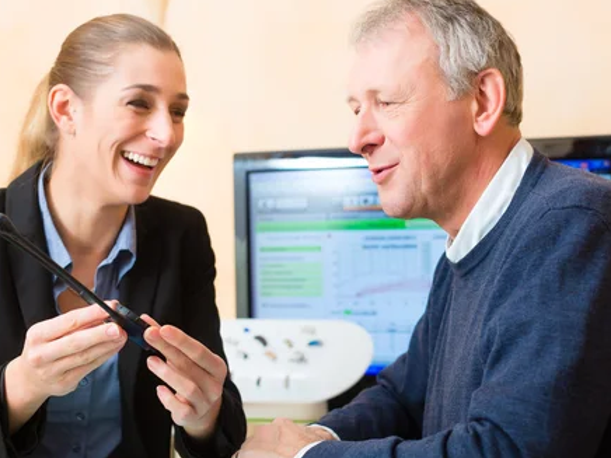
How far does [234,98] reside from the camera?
103 inches

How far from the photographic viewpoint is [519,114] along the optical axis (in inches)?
51.4

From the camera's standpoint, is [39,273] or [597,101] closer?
[39,273]

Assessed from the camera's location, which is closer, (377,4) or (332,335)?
(377,4)

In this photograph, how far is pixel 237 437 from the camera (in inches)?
53.5

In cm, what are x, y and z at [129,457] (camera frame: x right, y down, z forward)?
(-28, 36, 147)

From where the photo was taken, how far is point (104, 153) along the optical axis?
1.48 meters

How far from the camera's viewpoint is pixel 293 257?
2.37 metres

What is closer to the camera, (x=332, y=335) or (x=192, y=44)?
(x=332, y=335)

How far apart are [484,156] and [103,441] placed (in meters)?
0.75

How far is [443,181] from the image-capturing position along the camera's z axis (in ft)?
4.15

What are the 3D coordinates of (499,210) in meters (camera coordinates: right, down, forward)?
(0.25, -0.02, 1.19)

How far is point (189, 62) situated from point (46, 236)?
1229mm

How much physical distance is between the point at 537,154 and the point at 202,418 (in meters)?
0.58

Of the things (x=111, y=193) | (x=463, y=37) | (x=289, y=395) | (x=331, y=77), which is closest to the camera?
(x=463, y=37)

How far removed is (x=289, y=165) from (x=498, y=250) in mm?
1247

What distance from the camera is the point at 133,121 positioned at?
1481mm

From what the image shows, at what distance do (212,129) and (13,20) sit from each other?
2.40ft

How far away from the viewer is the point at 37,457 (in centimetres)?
146

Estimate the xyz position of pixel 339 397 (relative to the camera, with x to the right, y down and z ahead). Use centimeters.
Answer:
(8, 41, 228)

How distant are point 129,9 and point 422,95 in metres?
1.63

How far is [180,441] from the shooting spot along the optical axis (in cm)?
132

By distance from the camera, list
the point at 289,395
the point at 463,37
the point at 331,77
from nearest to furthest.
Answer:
the point at 463,37, the point at 289,395, the point at 331,77
